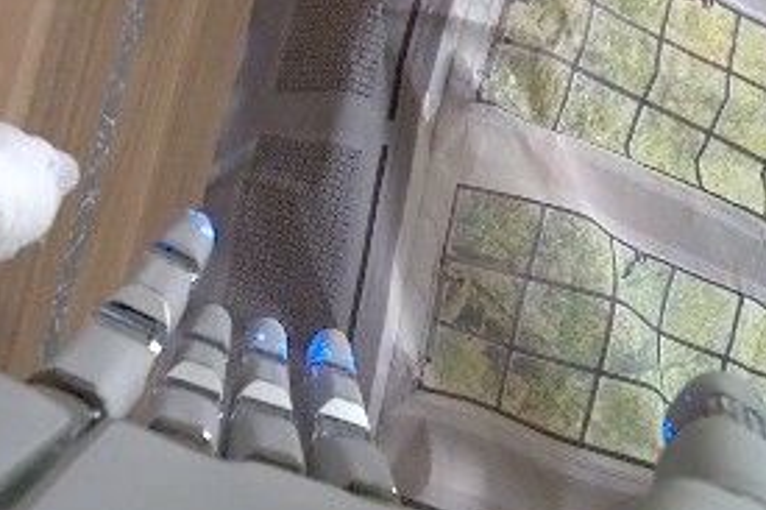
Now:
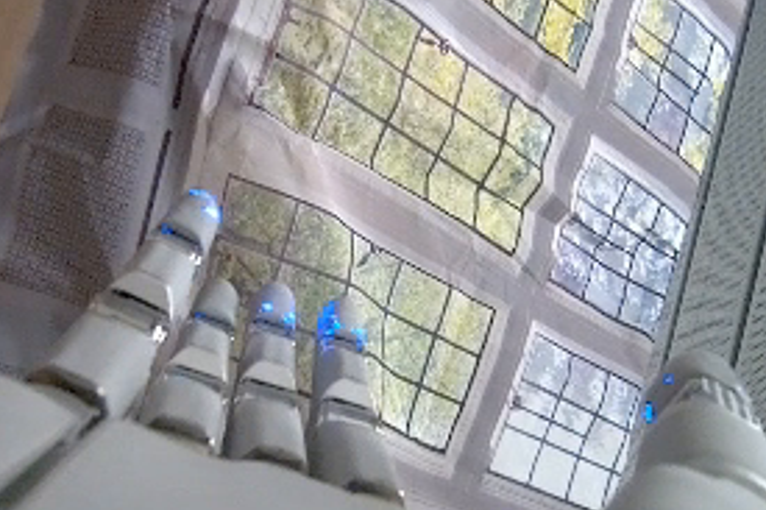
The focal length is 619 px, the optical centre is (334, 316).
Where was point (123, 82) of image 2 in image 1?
[334, 99]
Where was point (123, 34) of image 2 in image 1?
[332, 48]
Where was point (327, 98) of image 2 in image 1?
[568, 81]
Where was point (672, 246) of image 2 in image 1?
out of view
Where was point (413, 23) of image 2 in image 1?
out of view
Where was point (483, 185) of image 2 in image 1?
out of view
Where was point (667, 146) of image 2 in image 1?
out of view
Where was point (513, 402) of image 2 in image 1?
out of view
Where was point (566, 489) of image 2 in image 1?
out of view
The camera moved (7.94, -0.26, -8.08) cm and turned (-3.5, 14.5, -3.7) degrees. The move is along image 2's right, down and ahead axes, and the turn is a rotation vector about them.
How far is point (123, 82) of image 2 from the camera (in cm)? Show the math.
Same point in image 1: (334, 99)
Lens distortion: small, but non-square pixels can throw off triangulation
Depth ≈ 57.5 cm
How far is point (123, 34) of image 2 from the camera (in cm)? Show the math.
Same point in image 1: (332, 48)
Lens distortion: small, but non-square pixels can throw off triangulation
Depth ≈ 57.7 cm
